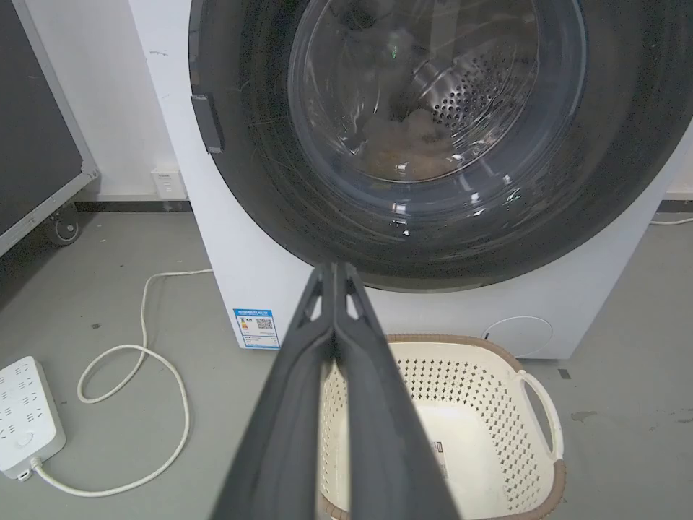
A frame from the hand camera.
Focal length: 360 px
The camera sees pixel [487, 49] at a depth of 36.9 centimetres.
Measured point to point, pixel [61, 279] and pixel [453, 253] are 103.6 centimetres apart.
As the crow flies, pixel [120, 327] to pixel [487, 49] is 87.1 centimetres.
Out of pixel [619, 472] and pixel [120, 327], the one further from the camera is pixel [120, 327].
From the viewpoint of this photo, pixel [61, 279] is 93.2 centimetres away.
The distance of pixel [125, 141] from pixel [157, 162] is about 10.6 centimetres.
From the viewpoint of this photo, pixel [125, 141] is 103.1 centimetres away.
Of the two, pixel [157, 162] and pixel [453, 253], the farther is pixel [157, 162].
